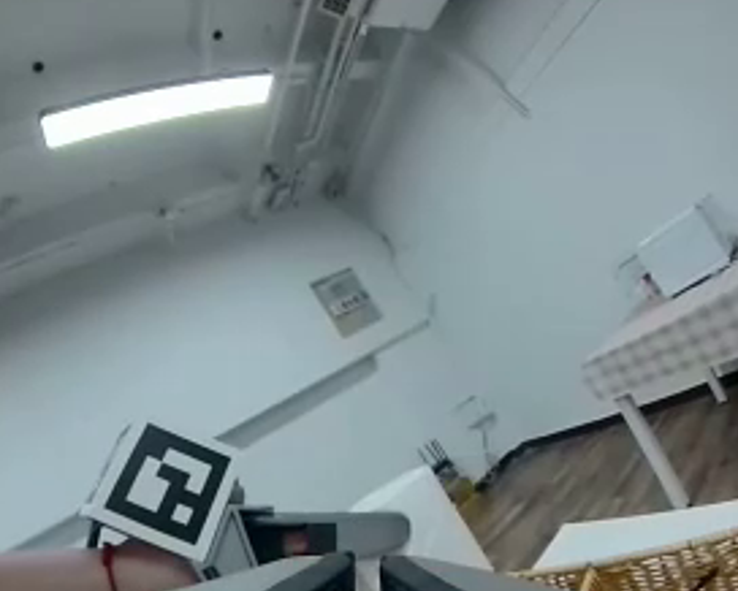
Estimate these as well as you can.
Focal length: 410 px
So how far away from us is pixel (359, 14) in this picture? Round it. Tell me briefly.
Close to 2.1 m.
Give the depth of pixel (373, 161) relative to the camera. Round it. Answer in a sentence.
The depth is 3.6 m.
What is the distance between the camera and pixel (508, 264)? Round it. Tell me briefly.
2.9 m.
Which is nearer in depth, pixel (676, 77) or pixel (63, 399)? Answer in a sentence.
Pixel (676, 77) is closer.
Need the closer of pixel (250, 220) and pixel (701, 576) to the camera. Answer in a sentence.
It's pixel (701, 576).
